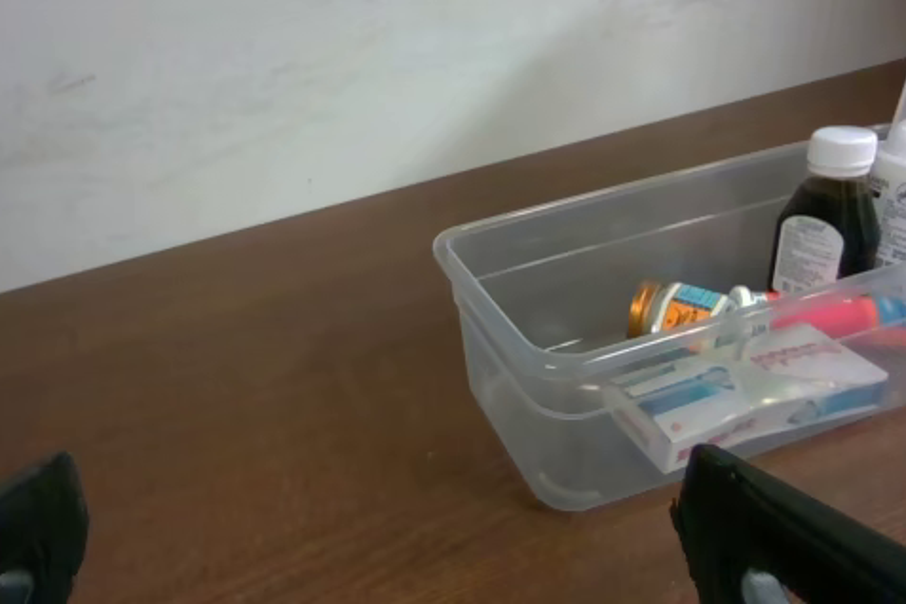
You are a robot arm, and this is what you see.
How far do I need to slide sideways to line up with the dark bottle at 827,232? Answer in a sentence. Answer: The left/right displacement of the dark bottle at 827,232 relative to the tool tip is 10.0 in to the right.
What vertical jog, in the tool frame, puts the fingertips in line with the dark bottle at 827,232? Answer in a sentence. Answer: For the arm to point straight at the dark bottle at 827,232, its up/down shift in gripper coordinates is 2.6 in down.
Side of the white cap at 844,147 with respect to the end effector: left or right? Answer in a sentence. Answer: The white cap at 844,147 is positioned to the gripper's right.
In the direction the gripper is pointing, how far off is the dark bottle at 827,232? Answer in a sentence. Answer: In the gripper's forward direction, the gap from the tips to the dark bottle at 827,232 measures 10.0 in.
